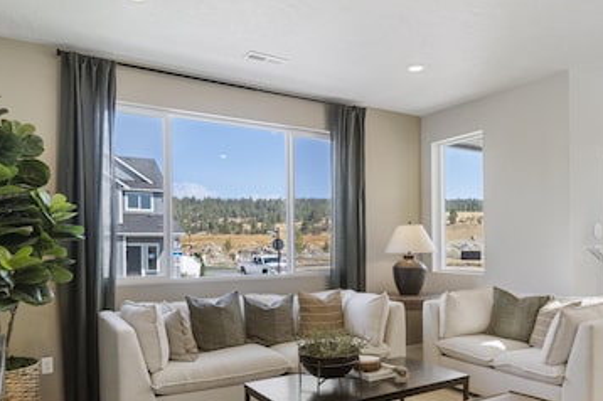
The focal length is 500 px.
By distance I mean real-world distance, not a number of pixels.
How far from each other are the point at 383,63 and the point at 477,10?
1.07 meters

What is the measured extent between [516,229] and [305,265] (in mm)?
2078

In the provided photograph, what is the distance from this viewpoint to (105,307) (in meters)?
3.93

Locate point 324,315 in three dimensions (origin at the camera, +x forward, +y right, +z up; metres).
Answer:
(4.12, 0.20, -0.96)

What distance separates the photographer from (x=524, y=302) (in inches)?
151

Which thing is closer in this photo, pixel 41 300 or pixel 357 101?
pixel 41 300

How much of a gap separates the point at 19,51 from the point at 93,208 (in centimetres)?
122

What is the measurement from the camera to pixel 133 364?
3.14 m

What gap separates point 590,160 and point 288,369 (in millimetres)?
3185

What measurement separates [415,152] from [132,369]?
393cm

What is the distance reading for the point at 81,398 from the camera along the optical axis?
3.77 meters

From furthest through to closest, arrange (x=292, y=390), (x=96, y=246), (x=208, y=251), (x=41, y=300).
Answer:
(x=208, y=251) > (x=96, y=246) > (x=41, y=300) > (x=292, y=390)

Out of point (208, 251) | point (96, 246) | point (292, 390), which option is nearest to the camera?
point (292, 390)

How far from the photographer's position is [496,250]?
4.86 meters

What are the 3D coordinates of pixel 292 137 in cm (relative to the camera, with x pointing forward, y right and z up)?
(512, -8, 62)

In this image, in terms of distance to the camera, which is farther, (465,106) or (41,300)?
(465,106)

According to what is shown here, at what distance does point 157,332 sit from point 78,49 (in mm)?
2207

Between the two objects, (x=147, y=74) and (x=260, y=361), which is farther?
(x=147, y=74)

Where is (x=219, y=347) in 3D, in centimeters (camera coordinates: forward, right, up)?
(373, -60, -110)

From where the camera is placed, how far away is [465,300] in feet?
13.5

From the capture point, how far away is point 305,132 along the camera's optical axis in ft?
16.9

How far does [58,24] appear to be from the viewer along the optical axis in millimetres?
3545

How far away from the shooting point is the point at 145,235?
4.31 metres
